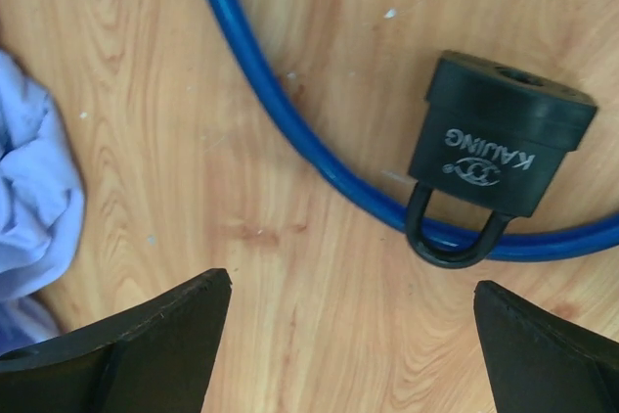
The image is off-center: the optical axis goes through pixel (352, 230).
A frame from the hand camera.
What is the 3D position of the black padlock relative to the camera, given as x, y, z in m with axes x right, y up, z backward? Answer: [0.053, 0.038, -0.143]
